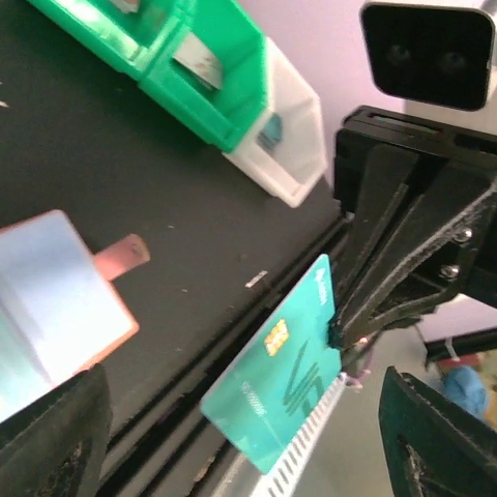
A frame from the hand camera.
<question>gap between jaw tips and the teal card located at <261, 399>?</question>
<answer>32 mm</answer>
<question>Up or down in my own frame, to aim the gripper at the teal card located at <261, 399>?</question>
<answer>down</answer>
